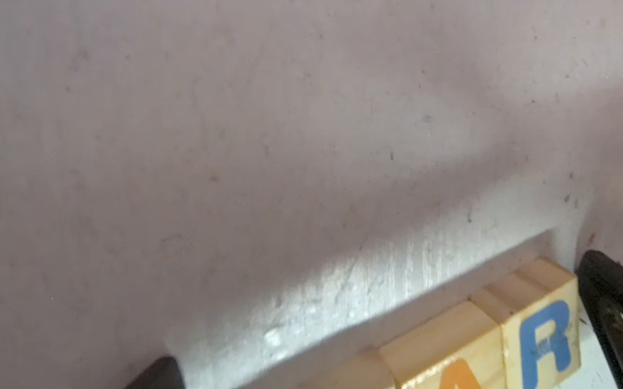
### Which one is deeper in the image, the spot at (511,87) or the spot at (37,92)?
The spot at (511,87).

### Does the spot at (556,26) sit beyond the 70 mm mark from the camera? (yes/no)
Yes.

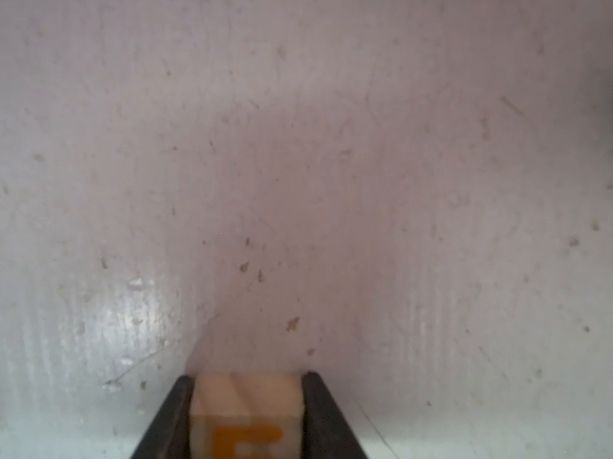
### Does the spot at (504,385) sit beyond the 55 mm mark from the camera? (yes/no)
Yes.

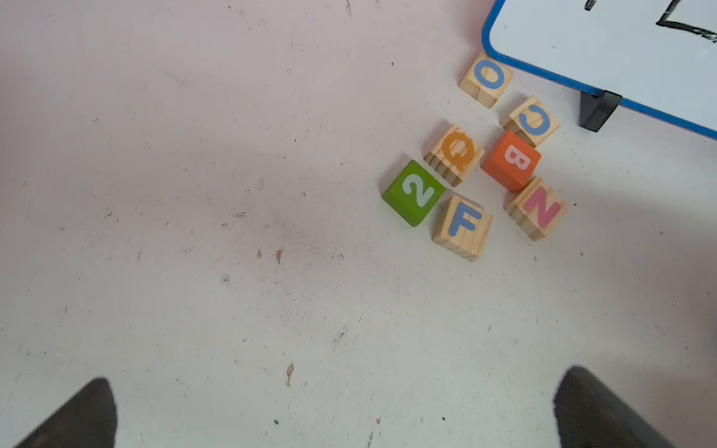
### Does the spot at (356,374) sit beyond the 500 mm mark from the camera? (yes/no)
No.

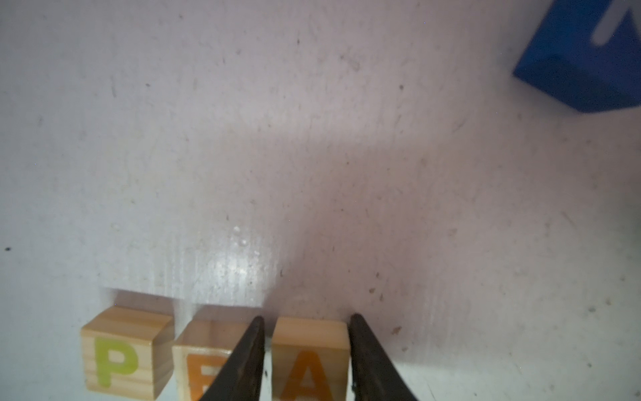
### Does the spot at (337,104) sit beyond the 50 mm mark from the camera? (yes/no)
Yes.

